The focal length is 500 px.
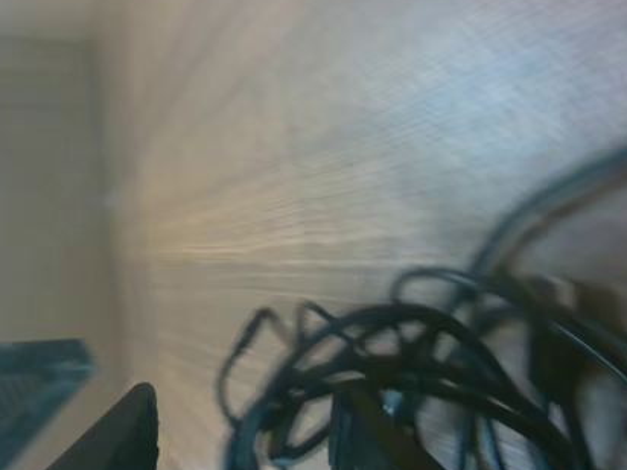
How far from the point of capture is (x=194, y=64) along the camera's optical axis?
1.167ft

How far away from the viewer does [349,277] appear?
218 millimetres

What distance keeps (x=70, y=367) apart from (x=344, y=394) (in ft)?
0.476

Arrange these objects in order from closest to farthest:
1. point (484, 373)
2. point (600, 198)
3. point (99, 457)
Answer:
point (99, 457) → point (600, 198) → point (484, 373)

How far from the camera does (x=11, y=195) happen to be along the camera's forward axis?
0.736 metres

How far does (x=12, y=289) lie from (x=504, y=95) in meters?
0.805

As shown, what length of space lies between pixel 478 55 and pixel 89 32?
78.3cm

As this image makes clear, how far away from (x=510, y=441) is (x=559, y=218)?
0.066 m

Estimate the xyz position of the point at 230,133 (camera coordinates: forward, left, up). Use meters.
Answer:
(0.310, 0.053, 0.065)

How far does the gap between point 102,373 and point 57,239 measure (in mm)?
238

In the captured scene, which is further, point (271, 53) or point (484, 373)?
point (271, 53)

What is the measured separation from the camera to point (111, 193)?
70.7cm

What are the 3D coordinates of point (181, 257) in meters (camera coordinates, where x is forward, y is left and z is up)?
(0.427, 0.117, -0.020)

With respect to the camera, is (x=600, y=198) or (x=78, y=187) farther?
(x=78, y=187)

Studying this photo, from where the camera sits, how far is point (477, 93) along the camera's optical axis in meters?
0.153

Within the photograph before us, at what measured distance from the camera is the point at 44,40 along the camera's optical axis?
749mm

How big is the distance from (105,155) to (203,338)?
1.486 feet

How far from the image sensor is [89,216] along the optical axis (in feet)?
2.597

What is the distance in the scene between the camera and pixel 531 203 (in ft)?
0.466

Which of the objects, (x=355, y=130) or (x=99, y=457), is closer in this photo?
(x=99, y=457)

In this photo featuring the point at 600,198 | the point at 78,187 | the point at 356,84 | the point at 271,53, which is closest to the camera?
the point at 600,198

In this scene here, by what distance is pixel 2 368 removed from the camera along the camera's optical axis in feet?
0.591

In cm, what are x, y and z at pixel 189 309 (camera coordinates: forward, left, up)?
(42.4, 10.9, -6.5)
